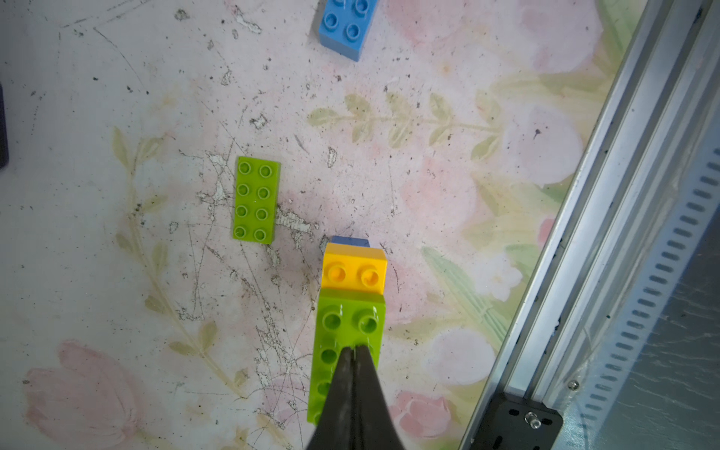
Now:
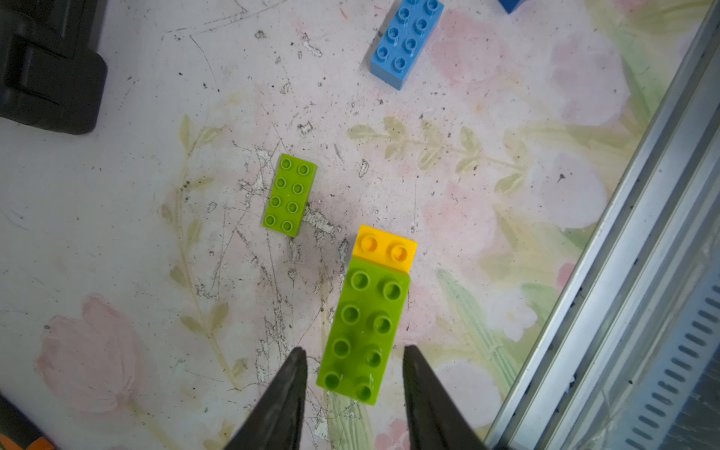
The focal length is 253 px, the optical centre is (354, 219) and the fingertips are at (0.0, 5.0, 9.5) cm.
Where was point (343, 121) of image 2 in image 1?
[300, 107]
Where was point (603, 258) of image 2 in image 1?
[581, 208]
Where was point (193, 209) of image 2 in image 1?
[153, 233]
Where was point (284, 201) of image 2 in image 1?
[251, 208]
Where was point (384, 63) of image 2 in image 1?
[334, 33]
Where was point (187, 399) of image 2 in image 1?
[195, 416]
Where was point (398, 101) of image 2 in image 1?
[357, 74]
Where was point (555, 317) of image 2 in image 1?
[539, 272]
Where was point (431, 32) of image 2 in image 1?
out of view
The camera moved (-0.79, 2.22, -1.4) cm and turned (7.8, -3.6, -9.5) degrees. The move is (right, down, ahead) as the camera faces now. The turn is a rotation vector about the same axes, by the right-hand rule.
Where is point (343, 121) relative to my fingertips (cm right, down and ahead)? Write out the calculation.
Match in image 1: (300, 107)
Lens distortion: small
With the camera's turn undone = (300, 107) rotated by (-7.8, 3.6, 9.5) degrees = (334, 141)
Parallax in y = 141 − 121 = 20 px
Pixels from centre = 141 − 219 = -78 px
Depth = (focal length × move down − pixels from centre × move ahead) / parallax = (253 × 2.22 − (-78) × (-1.4)) / 20 = (561.66 − 109.2) / 20 = 452.46 / 20 = 22.6 cm
Right of the camera ≈ -1.0 cm
Down from the camera ≈ -8.2 cm
Offset = (right, down, depth) − fingertips = (-1.0, -8.2, 22.6) − (0.0, 5.0, 9.5) = (-1.0, -13.2, 13.1) cm
Between the fingers? no
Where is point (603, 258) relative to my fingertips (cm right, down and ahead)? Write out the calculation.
Match in image 1: (581, 208)
Lens distortion: small, but non-square pixels can throw off triangulation
Depth ≈ 21.9 cm
Right of the camera ≈ 21.7 cm
Down from the camera ≈ 3.2 cm
Offset = (right, down, depth) − fingertips = (21.7, 3.2, 21.9) − (0.0, 5.0, 9.5) = (21.7, -1.8, 12.4) cm
Between the fingers? no
